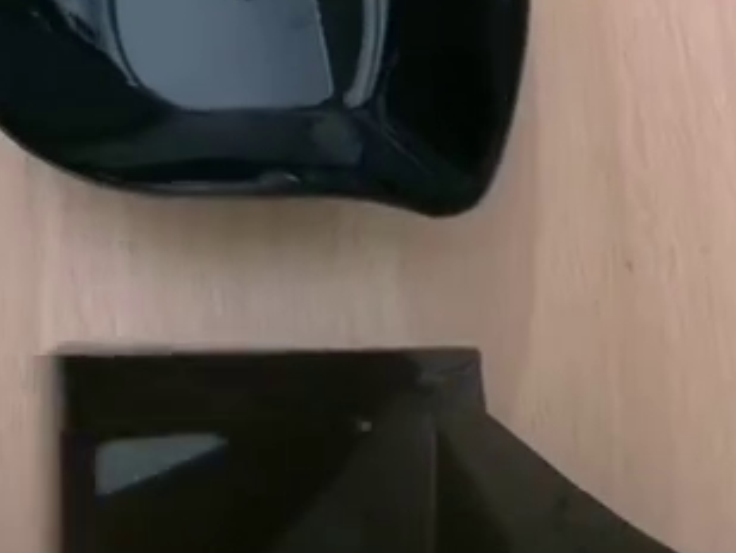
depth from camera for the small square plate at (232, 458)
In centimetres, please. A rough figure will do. 12
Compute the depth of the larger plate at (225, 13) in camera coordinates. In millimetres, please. 119
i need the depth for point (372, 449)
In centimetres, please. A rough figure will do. 8
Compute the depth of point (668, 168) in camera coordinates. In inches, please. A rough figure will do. 5
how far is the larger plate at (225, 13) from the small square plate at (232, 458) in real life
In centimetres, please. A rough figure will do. 7
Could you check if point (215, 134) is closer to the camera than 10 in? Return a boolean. true
